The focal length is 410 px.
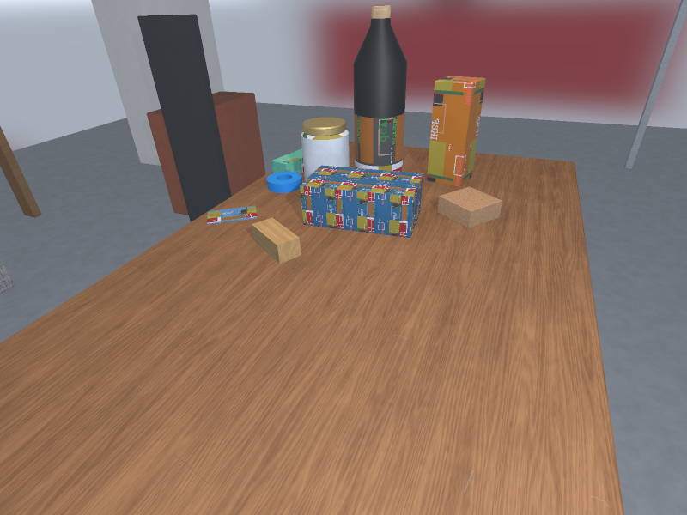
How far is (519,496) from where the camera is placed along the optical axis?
1.004ft

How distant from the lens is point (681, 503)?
3.661 ft

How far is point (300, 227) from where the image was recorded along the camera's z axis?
0.684 meters

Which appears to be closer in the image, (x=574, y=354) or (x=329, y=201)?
(x=574, y=354)

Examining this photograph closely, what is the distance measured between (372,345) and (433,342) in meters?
0.067

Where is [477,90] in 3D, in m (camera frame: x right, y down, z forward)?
(0.241, -0.300, 0.734)

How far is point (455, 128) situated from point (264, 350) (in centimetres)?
54.9

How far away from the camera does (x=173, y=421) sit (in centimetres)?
37.2

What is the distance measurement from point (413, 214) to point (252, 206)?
306mm

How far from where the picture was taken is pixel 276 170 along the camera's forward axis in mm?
882

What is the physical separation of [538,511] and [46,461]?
15.47 inches

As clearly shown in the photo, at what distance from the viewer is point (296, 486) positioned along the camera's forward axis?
318mm

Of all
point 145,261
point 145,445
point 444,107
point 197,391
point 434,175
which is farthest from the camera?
point 434,175

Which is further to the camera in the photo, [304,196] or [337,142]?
[337,142]

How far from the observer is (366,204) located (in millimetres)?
636

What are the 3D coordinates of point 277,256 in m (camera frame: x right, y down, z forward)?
(-0.095, -0.002, 0.588)

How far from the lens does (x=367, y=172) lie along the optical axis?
691mm
